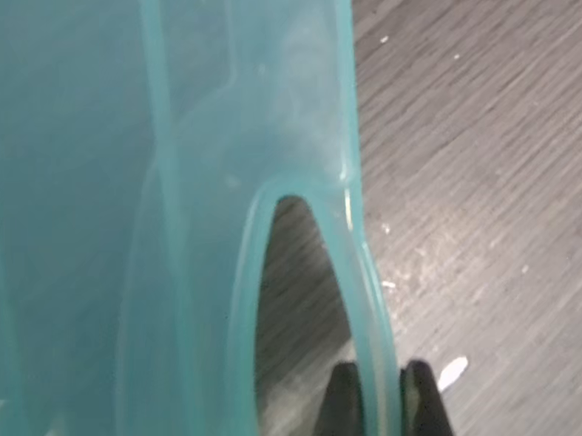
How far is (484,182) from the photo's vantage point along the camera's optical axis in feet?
0.369

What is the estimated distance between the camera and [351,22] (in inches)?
3.83

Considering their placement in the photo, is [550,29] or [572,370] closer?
[550,29]

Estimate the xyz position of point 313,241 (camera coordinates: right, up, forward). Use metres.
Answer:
(0.005, -0.004, 0.107)

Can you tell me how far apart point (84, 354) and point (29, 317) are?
0.039 feet

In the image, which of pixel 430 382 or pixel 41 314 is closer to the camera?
pixel 430 382

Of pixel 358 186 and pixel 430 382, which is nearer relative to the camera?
pixel 430 382

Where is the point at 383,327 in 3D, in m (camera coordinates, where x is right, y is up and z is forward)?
(0.020, -0.021, 0.110)

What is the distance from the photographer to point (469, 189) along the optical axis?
4.42 inches

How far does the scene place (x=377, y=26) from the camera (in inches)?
3.89

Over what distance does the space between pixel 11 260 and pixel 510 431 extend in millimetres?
118

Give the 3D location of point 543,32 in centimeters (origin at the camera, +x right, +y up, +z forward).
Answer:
(6.0, 4.1, 10.6)

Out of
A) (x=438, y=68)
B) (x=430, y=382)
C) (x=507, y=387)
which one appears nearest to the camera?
(x=430, y=382)

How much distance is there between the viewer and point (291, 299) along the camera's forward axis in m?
0.110

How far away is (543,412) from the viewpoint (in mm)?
132

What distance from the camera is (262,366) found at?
113 mm

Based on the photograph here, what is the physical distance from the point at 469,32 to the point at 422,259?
0.050m

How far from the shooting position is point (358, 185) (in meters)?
0.107

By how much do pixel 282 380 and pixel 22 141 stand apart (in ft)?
0.220

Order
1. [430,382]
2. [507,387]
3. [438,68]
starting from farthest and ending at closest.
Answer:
[507,387]
[438,68]
[430,382]

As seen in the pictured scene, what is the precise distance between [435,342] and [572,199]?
0.158 ft

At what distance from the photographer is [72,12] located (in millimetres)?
89

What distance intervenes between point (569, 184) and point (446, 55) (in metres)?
0.047
